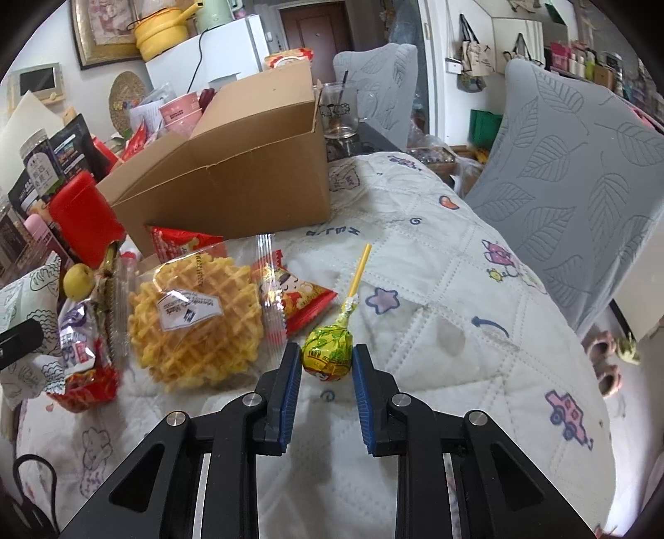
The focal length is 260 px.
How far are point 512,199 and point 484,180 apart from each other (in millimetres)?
92

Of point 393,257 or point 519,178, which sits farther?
point 519,178

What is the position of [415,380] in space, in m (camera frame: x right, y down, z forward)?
(0.048, 0.054, 0.127)

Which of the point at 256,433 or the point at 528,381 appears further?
the point at 528,381

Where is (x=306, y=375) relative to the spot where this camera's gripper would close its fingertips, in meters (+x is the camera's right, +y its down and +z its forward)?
(-0.013, 0.017, 0.014)

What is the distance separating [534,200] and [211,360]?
1.790 feet

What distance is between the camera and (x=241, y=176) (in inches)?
7.39

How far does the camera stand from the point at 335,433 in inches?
4.50

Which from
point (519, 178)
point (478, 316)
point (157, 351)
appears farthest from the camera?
point (519, 178)

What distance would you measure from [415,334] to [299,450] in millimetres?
92

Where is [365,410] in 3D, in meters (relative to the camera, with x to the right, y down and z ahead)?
(0.013, 0.044, 0.079)

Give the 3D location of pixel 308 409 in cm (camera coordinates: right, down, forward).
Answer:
(-1.0, 6.9, 12.7)

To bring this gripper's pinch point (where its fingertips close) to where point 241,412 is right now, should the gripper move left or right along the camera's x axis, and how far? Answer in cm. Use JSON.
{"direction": "left", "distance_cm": 2.8}

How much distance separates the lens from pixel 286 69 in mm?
398

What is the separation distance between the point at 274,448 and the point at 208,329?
3.29 inches

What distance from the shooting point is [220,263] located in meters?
0.147

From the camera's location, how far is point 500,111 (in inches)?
53.92

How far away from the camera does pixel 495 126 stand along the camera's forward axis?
4.446 ft

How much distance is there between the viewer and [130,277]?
5.49 inches

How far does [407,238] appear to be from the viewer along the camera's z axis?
19.9 cm

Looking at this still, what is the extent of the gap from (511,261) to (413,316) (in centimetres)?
11.3

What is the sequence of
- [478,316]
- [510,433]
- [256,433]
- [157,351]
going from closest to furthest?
[256,433]
[510,433]
[157,351]
[478,316]

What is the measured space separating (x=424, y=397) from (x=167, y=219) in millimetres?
262

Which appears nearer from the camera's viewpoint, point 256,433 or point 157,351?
point 256,433

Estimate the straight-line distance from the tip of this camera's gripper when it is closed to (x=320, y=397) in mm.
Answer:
28

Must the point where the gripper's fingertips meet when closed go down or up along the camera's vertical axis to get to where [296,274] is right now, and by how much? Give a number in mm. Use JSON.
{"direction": "up", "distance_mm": 43}

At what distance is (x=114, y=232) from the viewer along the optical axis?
1.017ft
